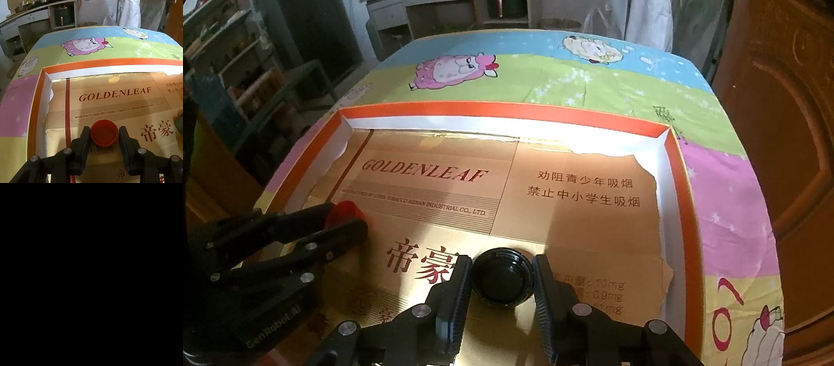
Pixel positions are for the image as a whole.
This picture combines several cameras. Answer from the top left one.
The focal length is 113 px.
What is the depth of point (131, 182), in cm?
9.5
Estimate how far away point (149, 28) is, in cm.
107.5
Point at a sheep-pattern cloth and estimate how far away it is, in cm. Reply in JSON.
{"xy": [88, 46], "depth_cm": 25.6}
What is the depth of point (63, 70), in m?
0.163
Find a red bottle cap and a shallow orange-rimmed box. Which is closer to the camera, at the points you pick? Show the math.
Red bottle cap: at (104, 133), depth ≈ 11.1 cm
Shallow orange-rimmed box: at (116, 64), depth ≈ 17.3 cm
Comparison: 11.1 < 17.3
Closer: red bottle cap
